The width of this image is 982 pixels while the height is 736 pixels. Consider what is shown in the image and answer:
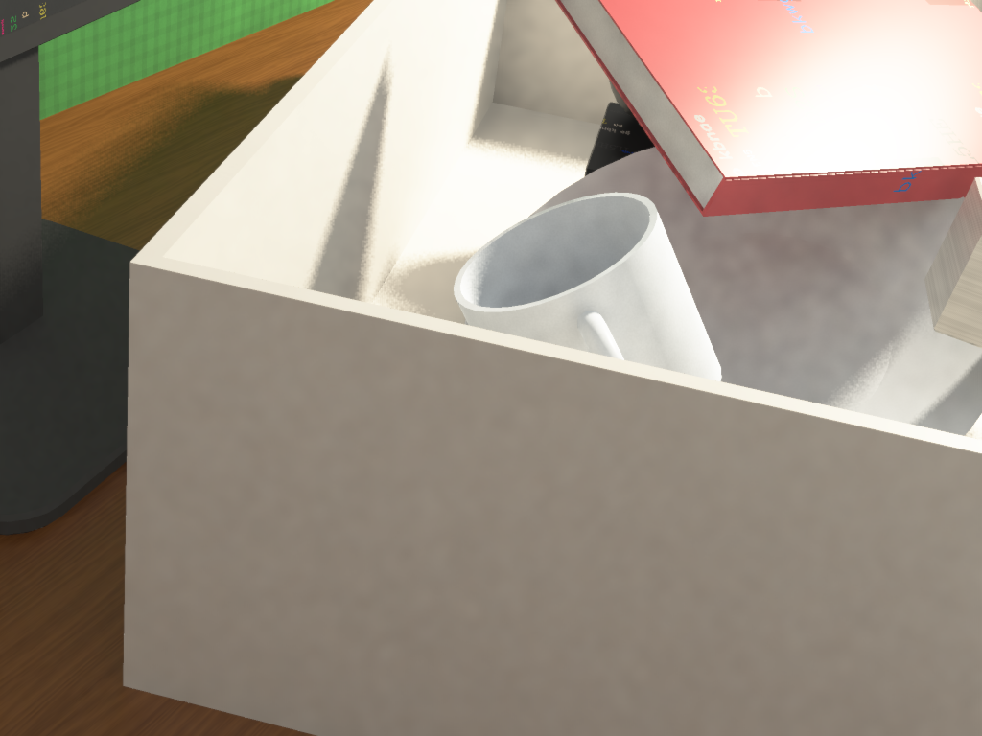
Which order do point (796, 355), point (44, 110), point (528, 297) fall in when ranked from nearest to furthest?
point (528, 297)
point (796, 355)
point (44, 110)

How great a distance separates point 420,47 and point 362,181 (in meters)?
0.099

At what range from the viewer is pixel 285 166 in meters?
0.590

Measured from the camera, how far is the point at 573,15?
72.5 cm

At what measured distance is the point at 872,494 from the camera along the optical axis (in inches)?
18.04

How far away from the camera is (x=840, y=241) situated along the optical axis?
77.0 cm

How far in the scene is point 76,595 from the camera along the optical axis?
597mm

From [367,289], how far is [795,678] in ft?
1.183

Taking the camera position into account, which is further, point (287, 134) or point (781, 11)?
point (781, 11)

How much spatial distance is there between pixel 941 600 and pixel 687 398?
0.099 metres

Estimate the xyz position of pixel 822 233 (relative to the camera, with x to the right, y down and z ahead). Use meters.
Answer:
(0.162, -0.066, 0.777)

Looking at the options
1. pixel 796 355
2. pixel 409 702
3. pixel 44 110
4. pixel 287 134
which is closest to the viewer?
pixel 409 702

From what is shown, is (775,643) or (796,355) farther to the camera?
(796,355)

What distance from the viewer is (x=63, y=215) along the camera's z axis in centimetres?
85.2

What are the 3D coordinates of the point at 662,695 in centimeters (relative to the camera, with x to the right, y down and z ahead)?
(5.5, 10.5, 51.1)

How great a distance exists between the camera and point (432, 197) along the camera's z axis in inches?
36.10

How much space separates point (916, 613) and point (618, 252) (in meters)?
0.238

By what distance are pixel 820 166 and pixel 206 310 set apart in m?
0.312

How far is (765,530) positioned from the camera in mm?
472

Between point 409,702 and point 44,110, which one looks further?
point 44,110

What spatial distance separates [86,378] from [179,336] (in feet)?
0.783

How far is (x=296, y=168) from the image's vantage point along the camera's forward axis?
607mm

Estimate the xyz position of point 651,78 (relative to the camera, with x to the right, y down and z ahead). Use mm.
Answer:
(69, -125, 683)
